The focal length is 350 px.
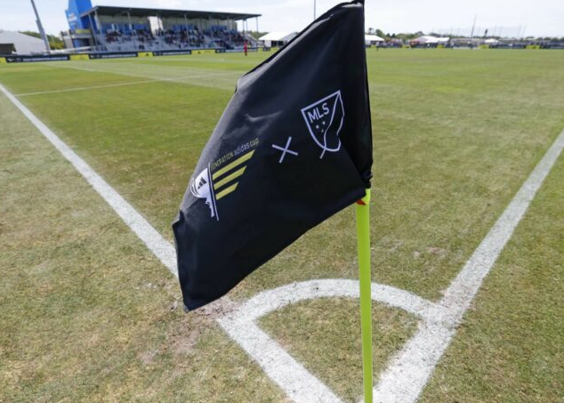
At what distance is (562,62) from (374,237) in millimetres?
32217

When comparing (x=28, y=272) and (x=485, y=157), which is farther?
(x=485, y=157)

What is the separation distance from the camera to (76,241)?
3.77m

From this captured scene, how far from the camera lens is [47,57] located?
43.5 meters

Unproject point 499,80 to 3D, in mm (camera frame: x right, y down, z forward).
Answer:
(10003, -5556, 15575)

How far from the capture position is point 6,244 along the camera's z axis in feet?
12.4

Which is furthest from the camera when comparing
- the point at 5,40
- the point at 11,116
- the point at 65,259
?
the point at 5,40

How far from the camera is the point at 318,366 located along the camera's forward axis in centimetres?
216

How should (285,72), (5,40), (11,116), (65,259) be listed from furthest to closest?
(5,40) → (11,116) → (65,259) → (285,72)

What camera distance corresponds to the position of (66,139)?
7.89 m

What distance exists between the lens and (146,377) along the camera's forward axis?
2.17m

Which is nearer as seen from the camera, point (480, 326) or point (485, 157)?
point (480, 326)

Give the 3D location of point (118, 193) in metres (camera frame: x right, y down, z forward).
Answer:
(-2.25, -0.11, 4.91)

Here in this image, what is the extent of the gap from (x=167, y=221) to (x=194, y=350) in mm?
2030

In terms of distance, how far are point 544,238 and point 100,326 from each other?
4092 mm

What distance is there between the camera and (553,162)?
213 inches

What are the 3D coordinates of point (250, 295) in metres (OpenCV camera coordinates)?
(-0.25, 0.76, 2.83)

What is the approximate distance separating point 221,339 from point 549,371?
208 centimetres

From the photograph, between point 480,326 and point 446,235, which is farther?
point 446,235

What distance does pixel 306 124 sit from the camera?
1.01 metres

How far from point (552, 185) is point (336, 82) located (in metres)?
5.01

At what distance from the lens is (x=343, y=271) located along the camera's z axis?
306cm

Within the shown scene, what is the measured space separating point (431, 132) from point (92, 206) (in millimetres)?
6421
